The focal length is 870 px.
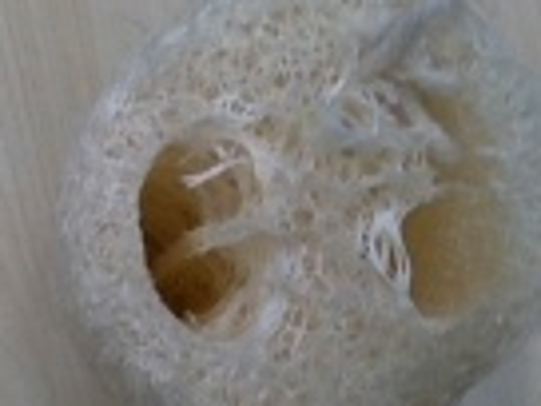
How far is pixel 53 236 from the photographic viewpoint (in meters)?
0.175

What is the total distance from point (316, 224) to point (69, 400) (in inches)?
3.30

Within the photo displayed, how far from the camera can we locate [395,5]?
0.382 ft

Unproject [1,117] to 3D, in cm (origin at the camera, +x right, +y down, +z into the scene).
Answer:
(-5.6, -1.8, 17.8)

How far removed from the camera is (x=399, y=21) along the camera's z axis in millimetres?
114

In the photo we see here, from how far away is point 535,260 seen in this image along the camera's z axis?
120mm

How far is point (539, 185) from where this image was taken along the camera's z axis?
0.121m

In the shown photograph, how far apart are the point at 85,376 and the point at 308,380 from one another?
76 mm

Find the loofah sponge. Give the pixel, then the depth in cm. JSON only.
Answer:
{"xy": [316, 252], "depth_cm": 11.0}

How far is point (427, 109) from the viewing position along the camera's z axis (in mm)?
118

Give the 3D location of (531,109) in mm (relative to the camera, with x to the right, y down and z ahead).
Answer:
(33, -12, 122)

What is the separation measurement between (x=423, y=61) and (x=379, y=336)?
0.035 m

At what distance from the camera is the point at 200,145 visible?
11.3 cm

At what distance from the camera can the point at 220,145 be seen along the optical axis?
0.370ft
